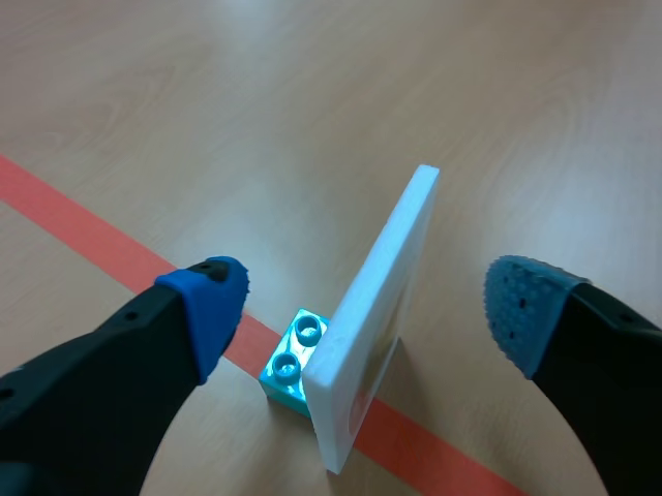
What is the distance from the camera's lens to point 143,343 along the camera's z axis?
8.1 centimetres

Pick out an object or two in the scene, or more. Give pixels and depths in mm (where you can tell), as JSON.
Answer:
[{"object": "card", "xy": [372, 331]}, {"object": "teal brick", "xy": [292, 362], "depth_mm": 140}]

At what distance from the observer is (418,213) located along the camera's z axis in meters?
0.101

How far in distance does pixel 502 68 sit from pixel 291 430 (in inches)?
9.80

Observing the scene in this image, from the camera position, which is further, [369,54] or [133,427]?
[369,54]

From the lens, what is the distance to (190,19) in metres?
0.276

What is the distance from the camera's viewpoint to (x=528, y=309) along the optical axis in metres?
0.100

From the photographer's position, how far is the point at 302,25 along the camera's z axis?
27.7 cm

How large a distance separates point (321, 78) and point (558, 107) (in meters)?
0.143

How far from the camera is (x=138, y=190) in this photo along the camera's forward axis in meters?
0.197

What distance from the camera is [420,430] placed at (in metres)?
0.145

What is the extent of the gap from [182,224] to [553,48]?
0.878 feet

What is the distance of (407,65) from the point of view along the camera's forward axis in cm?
25.7

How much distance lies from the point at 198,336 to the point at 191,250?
91 mm

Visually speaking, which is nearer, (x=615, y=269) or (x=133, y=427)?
(x=133, y=427)

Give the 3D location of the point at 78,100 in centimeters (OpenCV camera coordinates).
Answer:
(-14.6, -8.9, 22.9)

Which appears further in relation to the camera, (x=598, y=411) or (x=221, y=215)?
(x=221, y=215)

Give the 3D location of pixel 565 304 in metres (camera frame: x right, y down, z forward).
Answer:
(0.050, 0.011, 0.088)
